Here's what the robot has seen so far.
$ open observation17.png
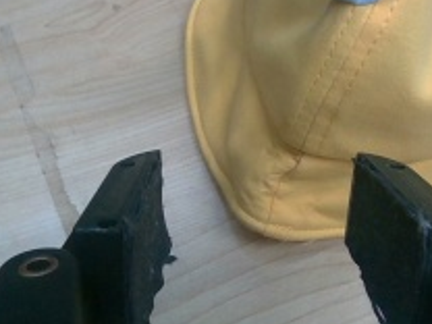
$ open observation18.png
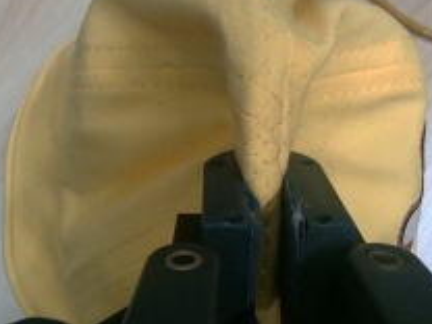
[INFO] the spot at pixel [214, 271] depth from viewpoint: 7 cm
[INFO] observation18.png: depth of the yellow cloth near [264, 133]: 9 cm
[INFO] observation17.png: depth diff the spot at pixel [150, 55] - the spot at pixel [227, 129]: 5 cm
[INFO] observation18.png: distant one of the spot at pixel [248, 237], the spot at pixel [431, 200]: the spot at pixel [431, 200]
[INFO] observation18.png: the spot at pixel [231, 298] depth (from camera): 8 cm
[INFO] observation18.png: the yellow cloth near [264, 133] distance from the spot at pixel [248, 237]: 2 cm
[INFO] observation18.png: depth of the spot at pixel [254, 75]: 9 cm
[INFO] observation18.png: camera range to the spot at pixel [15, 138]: 24 cm
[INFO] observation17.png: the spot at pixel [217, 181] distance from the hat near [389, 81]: 9 cm
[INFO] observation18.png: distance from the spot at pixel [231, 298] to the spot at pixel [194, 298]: 2 cm
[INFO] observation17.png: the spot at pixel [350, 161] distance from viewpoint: 17 cm
